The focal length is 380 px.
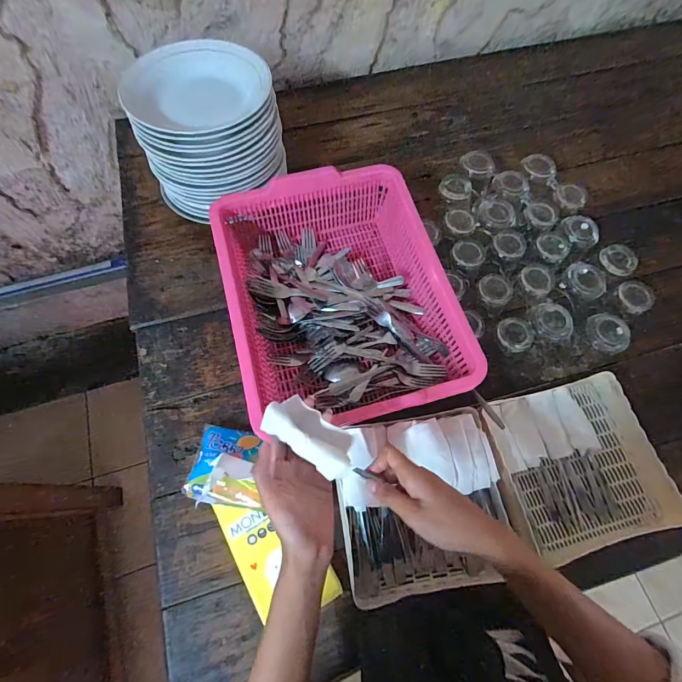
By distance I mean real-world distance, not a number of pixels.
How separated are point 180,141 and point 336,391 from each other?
0.466m

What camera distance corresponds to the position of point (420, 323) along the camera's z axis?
1.995ft

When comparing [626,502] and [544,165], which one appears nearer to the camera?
[626,502]

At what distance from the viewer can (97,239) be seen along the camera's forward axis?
1.169m

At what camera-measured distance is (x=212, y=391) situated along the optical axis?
60.0 cm

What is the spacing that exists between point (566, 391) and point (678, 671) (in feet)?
1.194

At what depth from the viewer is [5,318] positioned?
4.099 ft

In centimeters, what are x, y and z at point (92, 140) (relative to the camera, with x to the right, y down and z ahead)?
(-59.7, -48.3, 90.5)

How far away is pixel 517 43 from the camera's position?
3.145 ft

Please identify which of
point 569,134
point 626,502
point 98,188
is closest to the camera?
point 626,502

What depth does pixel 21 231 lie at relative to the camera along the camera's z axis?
105.8 centimetres

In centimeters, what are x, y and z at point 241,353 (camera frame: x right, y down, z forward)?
(-13.0, 1.7, 49.1)

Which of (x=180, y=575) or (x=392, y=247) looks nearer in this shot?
(x=180, y=575)

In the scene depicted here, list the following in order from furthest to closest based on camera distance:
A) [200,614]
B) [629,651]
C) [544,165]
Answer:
[544,165]
[200,614]
[629,651]

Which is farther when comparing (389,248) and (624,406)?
(389,248)

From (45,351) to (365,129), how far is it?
132.6cm

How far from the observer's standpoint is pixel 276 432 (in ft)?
1.152

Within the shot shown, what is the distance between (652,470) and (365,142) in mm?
786

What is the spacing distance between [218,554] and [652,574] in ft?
4.173

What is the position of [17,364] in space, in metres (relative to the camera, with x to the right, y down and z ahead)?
(-1.141, 0.084, 1.328)

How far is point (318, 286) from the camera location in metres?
0.609

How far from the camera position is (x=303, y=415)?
0.366 metres

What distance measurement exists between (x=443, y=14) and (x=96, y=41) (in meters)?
0.724
